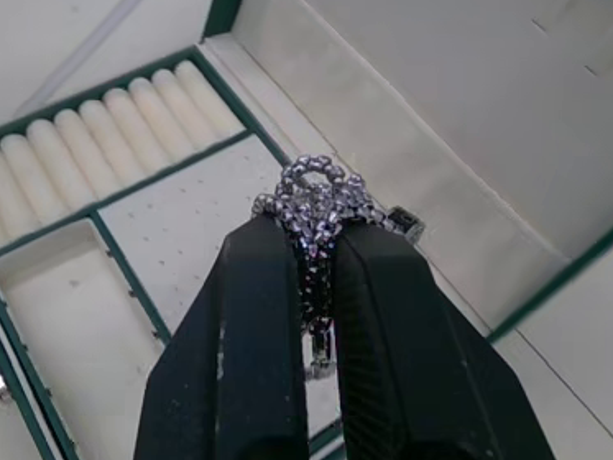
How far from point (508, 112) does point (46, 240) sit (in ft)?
0.674

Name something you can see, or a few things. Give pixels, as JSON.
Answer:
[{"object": "silver chain", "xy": [316, 201]}]

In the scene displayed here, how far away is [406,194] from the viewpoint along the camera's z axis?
1.063 feet

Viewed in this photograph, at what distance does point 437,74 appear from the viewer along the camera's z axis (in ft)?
0.948

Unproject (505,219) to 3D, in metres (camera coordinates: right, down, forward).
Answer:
(0.087, -0.005, 0.289)

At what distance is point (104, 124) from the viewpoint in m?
0.306

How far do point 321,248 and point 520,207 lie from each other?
0.694ft

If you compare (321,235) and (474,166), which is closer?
(321,235)

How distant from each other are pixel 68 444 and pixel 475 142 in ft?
0.681

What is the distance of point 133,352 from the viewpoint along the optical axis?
0.269 m

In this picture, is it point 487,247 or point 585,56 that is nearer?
point 585,56

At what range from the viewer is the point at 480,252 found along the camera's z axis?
0.999ft

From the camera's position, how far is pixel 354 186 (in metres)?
0.102

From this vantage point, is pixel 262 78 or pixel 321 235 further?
pixel 262 78

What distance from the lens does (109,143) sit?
0.992 feet

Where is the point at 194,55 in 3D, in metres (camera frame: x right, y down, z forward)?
(-0.061, -0.095, 0.340)

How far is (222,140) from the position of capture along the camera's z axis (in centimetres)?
31.1

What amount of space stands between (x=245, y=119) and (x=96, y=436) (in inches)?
6.41
